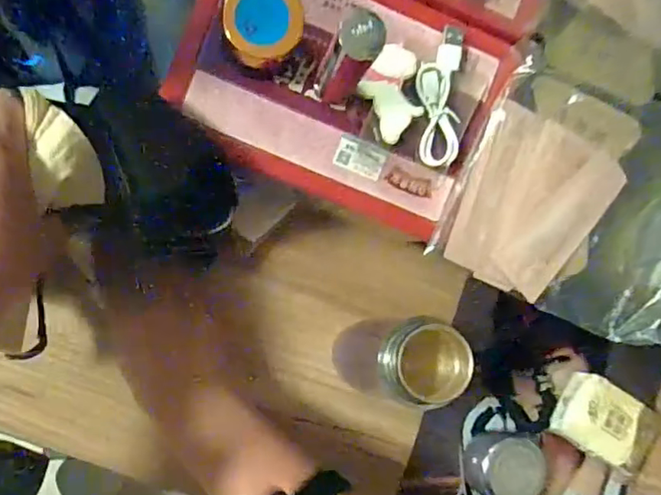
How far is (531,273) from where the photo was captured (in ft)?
1.240

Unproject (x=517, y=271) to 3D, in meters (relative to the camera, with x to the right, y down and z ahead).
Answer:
(0.116, 0.016, 0.375)

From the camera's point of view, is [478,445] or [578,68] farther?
[478,445]

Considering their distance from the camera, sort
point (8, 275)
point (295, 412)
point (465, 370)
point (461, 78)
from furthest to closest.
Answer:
point (295, 412)
point (461, 78)
point (465, 370)
point (8, 275)

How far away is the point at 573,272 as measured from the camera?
39.1 cm

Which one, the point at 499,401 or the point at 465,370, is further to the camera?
the point at 499,401

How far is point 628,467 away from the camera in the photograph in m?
0.475

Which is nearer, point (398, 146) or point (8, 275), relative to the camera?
point (8, 275)

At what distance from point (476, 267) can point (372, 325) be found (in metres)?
0.116

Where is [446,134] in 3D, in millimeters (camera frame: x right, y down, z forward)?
(68, -68, 361)

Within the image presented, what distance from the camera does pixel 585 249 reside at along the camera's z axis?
15.42 inches

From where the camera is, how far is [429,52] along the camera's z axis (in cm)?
36.3

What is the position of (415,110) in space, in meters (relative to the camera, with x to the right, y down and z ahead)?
(0.049, -0.081, 0.355)

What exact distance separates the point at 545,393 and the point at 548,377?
14mm

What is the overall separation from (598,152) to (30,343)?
374 millimetres

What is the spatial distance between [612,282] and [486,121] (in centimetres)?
13.7

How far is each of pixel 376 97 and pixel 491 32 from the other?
84 mm

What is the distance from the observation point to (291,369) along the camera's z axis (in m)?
0.443

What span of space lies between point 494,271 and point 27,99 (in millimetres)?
289

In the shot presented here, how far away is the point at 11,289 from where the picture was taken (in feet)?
0.966

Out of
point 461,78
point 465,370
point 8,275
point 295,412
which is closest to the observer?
point 8,275

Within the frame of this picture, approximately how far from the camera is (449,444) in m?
0.464

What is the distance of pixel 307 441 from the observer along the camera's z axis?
17.03 inches
